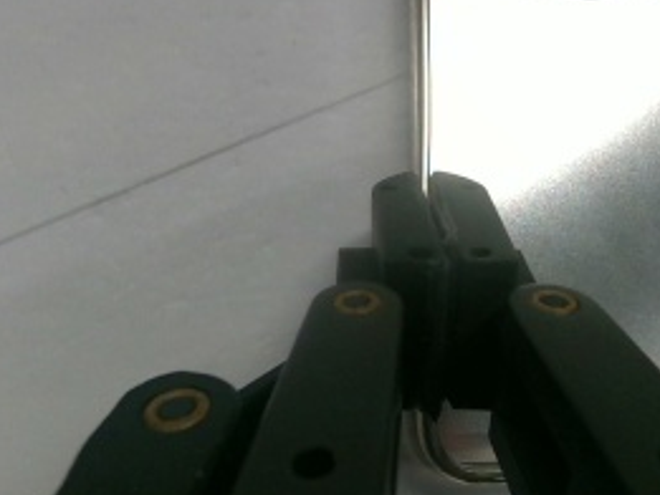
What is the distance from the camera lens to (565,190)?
11.9 centimetres

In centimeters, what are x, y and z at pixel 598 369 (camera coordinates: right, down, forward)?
(3.2, 1.5, 6.2)

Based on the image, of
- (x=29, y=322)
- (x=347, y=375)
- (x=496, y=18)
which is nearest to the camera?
(x=347, y=375)

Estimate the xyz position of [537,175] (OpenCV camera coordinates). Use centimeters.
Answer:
(4.6, -1.6, 11.9)

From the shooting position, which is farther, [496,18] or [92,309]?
[496,18]

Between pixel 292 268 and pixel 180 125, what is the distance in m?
0.036

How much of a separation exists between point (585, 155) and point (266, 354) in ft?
0.272

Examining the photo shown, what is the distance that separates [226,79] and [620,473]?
0.330 feet

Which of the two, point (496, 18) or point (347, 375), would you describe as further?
point (496, 18)

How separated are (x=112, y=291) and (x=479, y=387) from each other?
2.70 inches

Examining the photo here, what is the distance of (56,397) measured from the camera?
10.2 centimetres

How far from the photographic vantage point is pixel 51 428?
10.1 cm

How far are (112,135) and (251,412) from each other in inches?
2.71

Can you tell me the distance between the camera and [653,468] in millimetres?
48

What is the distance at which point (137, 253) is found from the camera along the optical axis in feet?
0.354

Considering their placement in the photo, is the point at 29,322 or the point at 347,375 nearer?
the point at 347,375

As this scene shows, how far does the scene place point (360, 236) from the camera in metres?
0.113

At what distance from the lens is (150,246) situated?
0.108 metres

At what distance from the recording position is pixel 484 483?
0.339ft

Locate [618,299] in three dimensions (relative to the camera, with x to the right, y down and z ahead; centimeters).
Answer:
(6.4, 1.1, 11.5)

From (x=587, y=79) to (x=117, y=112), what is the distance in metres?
0.103

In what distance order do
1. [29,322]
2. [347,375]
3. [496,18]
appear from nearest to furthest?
[347,375] < [29,322] < [496,18]

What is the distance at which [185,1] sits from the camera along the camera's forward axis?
11.9 centimetres
